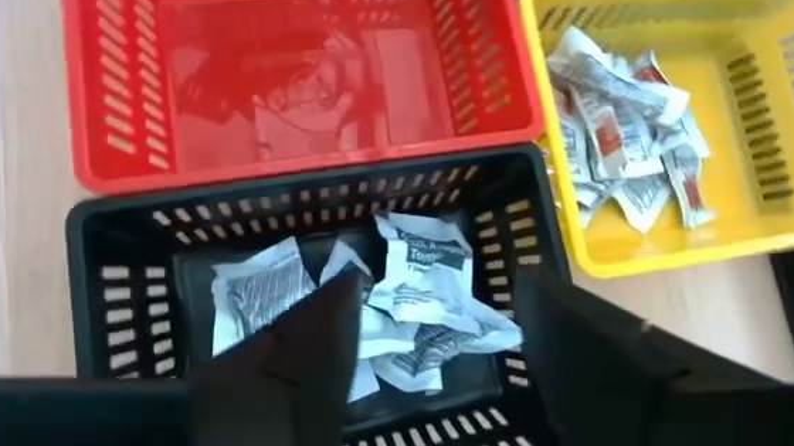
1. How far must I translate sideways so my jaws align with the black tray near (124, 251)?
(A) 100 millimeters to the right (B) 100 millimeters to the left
(B) 100 millimeters to the left
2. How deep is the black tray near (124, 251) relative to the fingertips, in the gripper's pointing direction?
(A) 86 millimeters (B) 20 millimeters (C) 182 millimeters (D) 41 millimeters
(D) 41 millimeters
